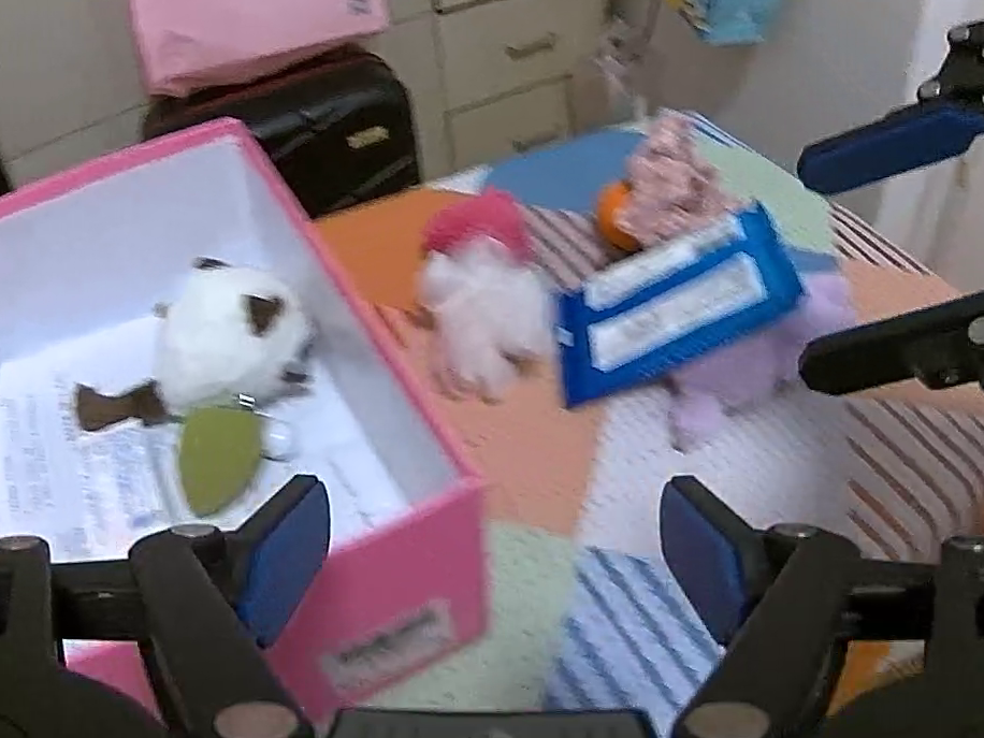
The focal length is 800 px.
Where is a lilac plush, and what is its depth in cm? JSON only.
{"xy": [731, 380], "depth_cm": 37.2}
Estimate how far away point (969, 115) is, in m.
0.193
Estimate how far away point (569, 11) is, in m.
1.358
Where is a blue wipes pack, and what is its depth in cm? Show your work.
Position in the image: (719, 284)
Endpoints: (559, 353), (788, 256)
Size in pixels = √((788 − 559)² + (353 − 256)²) = 249 px
True size ≈ 12.9 cm
Distance = focal length × true size ÷ size in pixels = 800 × 12.9 ÷ 249 = 41.4 cm
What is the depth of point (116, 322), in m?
0.452
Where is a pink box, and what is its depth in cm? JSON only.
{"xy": [32, 293], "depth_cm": 41.3}
